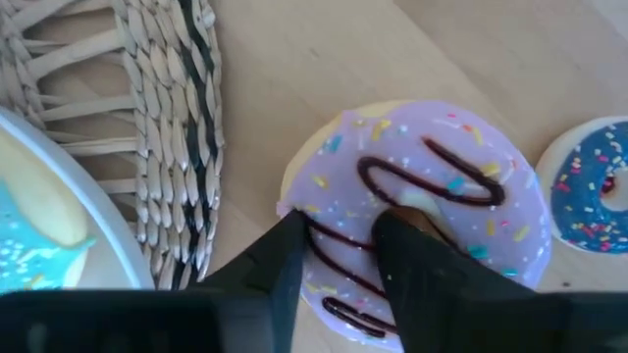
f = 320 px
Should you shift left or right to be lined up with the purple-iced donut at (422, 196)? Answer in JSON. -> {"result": "right"}
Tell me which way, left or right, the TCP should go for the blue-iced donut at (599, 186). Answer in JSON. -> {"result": "right"}
